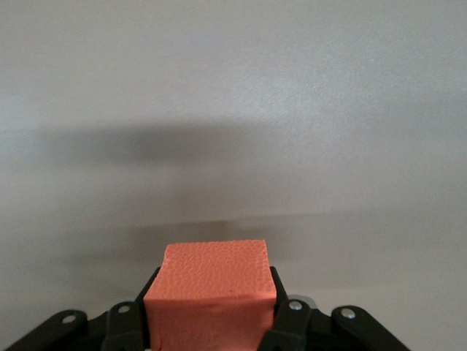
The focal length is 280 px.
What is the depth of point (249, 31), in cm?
20.0
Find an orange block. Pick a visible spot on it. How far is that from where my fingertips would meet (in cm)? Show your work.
Where the fingertips would meet: pixel (216, 279), depth: about 16.4 cm
Orange block: pixel (209, 299), depth: about 11.7 cm
Forward = object depth - fingertip depth = 11.7 - 16.4 = -4.7 cm
Right of the fingertips: about 0.0 cm
Down from the fingertips: about -0.9 cm
Total distance = sqrt(forward^2 + right^2 + down^2) = sqrt((-4.7)^2 + 0.0^2 + (-0.9)^2) = 4.8 cm
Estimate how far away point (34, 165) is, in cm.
21.5
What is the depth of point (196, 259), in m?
0.144
